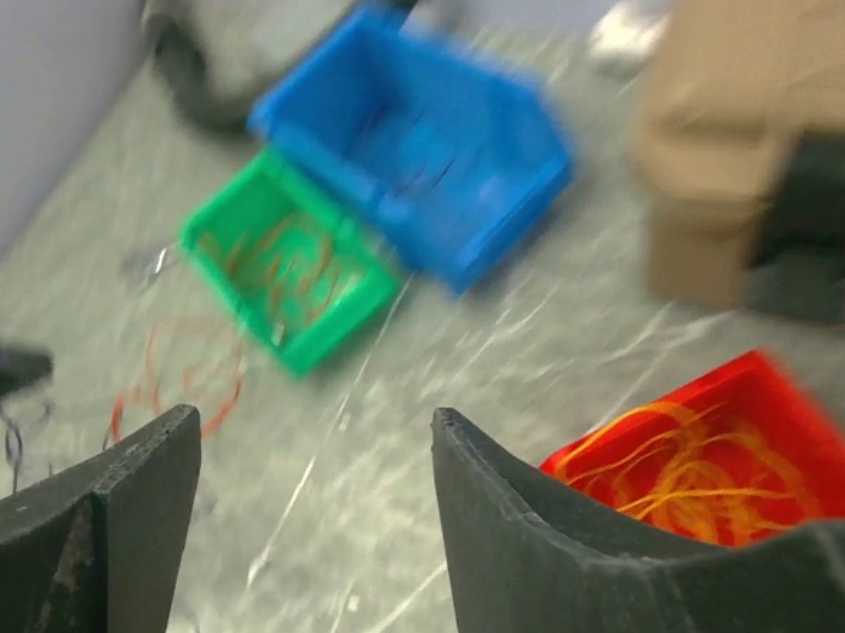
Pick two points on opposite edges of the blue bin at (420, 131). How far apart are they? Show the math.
Real span ≈ 25.5 cm
Edge pixels: (323, 44), (535, 229)
Apparent span = √((535 − 323)² + (229 − 44)²) = 281 px
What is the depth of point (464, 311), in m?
0.537
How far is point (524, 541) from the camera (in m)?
0.076
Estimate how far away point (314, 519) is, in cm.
50.3
